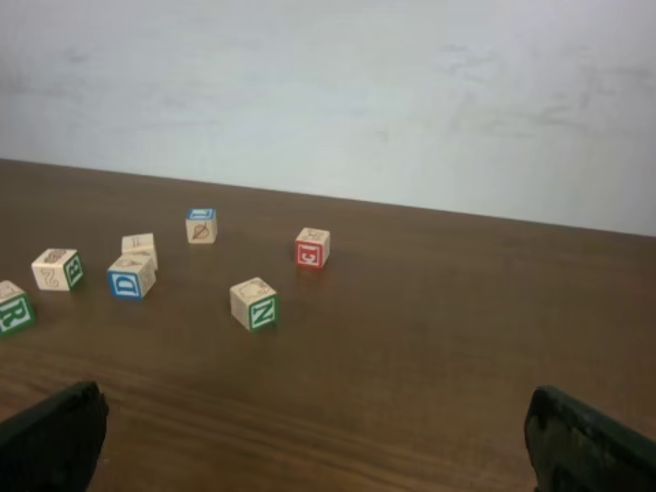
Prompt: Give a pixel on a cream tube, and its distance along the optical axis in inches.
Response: I don't see a cream tube.

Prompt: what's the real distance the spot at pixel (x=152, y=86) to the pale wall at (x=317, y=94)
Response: 9.5 inches or so.

